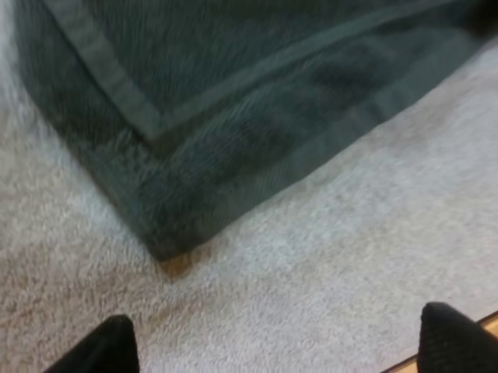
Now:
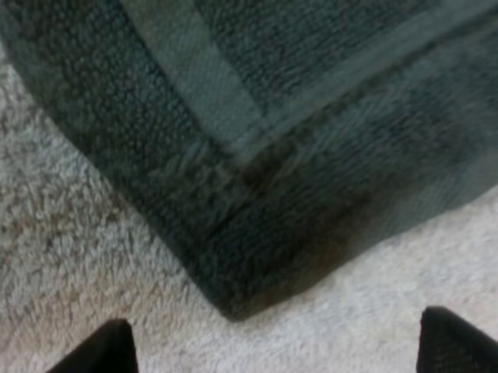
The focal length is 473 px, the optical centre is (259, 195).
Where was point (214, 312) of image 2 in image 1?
[146, 260]
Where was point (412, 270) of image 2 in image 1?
[277, 230]
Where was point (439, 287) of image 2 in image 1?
[298, 243]
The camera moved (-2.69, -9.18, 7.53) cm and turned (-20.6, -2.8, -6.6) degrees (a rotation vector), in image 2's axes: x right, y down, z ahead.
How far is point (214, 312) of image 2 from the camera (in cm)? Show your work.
In image 1: (146, 260)
Lens distortion: small
With the camera's turn undone = (146, 260) rotated by (20.6, 2.8, 6.6) degrees = (171, 76)
Parallax in y = 76 - 312 = -236 px
Pixels from centre = 76 - 195 = -119 px
Depth = (focal length × move down - pixels from centre × move ahead) / parallax = (473 × (-9.18) - (-119) × 7.53) / (-236) = (-4342.14 - (-896.07)) / (-236) = -3446.07 / (-236) = 14.6 cm
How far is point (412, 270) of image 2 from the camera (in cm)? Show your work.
In image 1: (277, 230)
Lens distortion: small
With the camera's turn undone = (277, 230) rotated by (20.6, 2.8, 6.6) degrees = (307, 60)
Parallax in y = 60 - 270 = -210 px
Pixels from centre = 60 - 195 = -135 px
Depth = (focal length × move down - pixels from centre × move ahead) / parallax = (473 × (-9.18) - (-135) × 7.53) / (-210) = (-4342.14 - (-1016.55)) / (-210) = -3325.59 / (-210) = 15.8 cm
